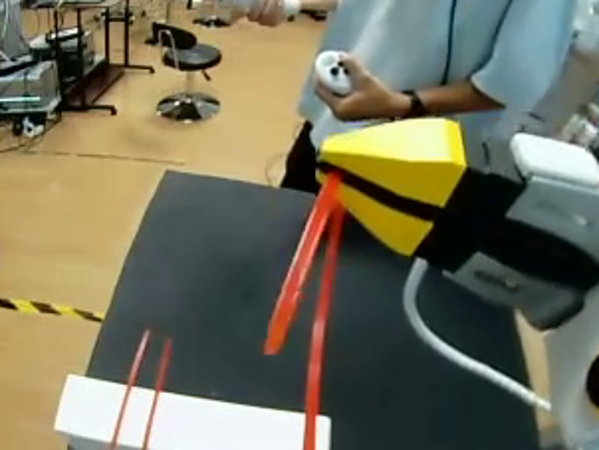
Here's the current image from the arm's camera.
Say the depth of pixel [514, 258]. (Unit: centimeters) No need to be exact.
15
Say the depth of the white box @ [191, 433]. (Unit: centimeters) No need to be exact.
35
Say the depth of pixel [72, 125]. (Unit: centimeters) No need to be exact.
214
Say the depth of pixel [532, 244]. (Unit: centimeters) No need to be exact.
14
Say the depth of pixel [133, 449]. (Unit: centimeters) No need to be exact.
33
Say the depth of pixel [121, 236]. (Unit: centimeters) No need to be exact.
164
